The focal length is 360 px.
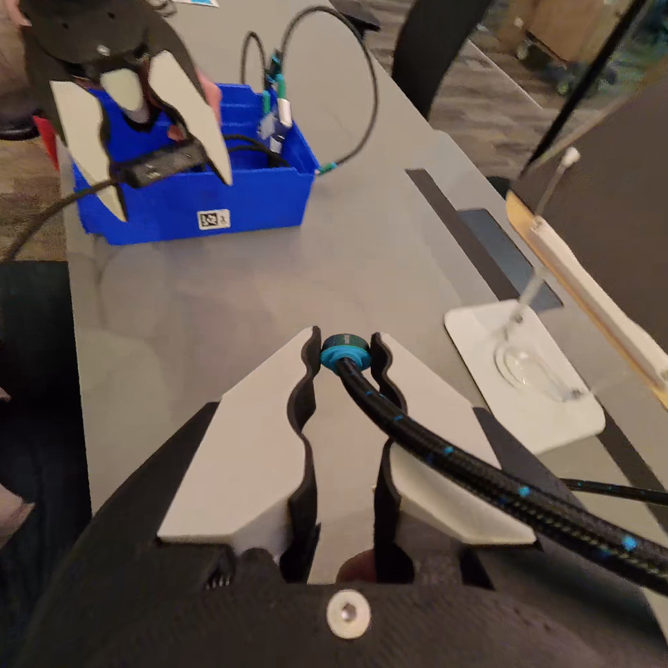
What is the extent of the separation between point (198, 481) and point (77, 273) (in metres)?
0.490

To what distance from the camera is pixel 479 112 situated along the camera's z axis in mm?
2707

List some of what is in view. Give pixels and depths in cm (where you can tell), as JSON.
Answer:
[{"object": "braided hdmi cable", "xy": [497, 478]}, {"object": "blue bin", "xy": [207, 202], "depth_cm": 48.5}]

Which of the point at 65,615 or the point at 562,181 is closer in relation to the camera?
the point at 65,615

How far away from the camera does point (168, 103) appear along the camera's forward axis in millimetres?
296

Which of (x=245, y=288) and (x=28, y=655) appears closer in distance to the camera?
(x=28, y=655)

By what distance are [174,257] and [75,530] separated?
1.101 feet

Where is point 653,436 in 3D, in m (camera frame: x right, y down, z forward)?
(0.445, 0.143, 0.466)

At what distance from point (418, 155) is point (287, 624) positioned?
2.850 feet

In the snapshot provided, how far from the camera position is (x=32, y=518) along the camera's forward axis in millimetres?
325

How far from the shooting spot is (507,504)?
61 mm

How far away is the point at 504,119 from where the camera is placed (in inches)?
106.93

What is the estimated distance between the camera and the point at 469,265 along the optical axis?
608 mm

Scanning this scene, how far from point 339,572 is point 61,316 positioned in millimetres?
444

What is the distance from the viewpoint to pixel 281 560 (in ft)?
1.024

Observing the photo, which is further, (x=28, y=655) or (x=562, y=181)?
(x=562, y=181)

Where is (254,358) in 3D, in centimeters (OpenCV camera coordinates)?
(-9.4, 3.3, 43.3)

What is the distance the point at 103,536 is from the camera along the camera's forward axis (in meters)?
0.061
